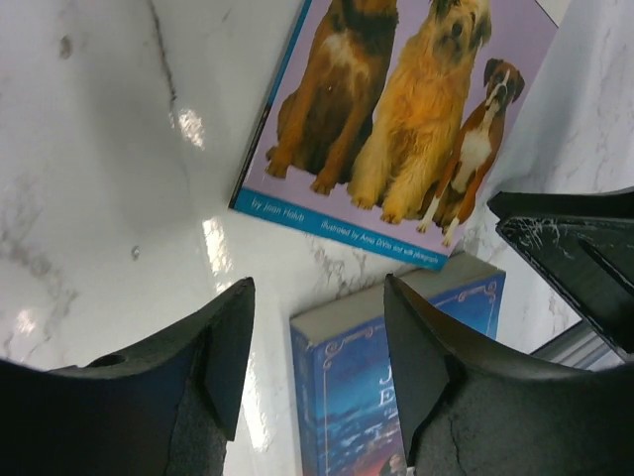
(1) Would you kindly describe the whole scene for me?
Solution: Two books lie on a glossy white surface with grey, marble-like markings. One is thin, with dogs on a purple cover and a blue band along its bottom, and the other is a thick blue book. Black gripper fingers reach in from the bottom of the view, and another dark object juts in from the right.
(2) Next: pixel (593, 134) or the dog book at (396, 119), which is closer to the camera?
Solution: The dog book at (396, 119)
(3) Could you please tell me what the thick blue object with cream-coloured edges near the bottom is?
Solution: It is a thick book with a blue cover.
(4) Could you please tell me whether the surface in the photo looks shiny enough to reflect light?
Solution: Yes, the surface shows bright reflections of light.
